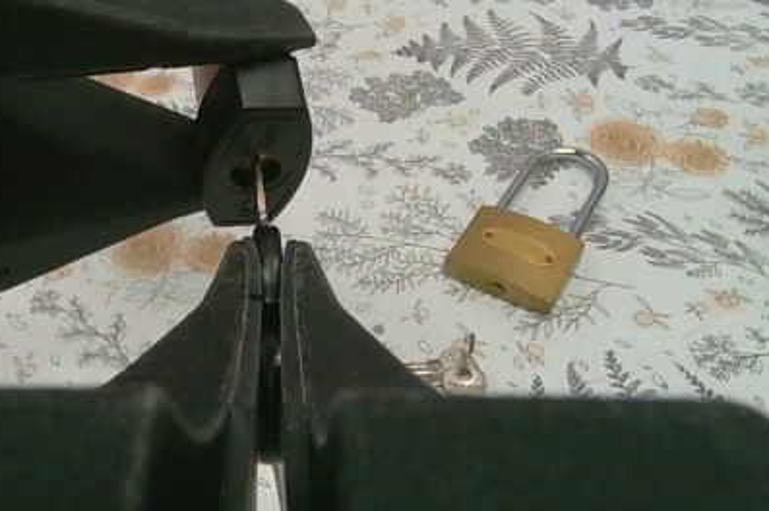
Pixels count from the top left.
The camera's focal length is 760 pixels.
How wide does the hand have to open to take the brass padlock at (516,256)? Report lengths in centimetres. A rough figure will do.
5 cm.
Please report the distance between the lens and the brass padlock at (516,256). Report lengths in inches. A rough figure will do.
15 in.
